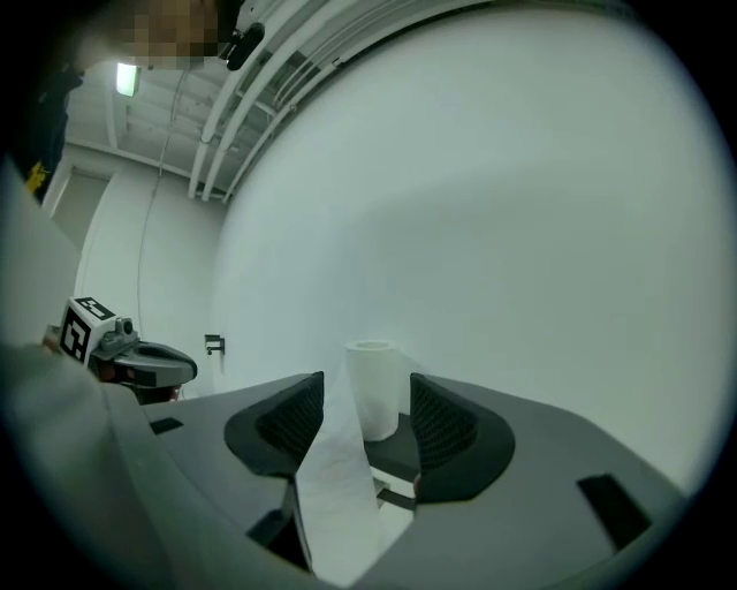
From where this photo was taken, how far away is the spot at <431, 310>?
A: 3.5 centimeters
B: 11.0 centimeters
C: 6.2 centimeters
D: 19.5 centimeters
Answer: D
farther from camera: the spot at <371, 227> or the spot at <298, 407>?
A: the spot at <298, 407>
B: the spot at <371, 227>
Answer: B
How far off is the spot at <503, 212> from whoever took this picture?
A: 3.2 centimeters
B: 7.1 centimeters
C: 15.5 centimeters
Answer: C
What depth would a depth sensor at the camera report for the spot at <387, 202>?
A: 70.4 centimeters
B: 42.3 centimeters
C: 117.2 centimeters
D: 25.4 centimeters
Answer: D
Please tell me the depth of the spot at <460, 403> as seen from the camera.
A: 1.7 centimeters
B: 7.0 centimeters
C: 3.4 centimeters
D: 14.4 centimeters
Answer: B
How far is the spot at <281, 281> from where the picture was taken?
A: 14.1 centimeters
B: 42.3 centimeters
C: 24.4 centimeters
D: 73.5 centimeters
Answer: B
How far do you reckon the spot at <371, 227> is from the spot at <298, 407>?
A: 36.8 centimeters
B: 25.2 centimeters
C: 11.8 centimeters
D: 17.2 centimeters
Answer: B
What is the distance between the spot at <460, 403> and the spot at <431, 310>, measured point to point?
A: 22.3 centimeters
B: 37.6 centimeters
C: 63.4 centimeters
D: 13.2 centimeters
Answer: D
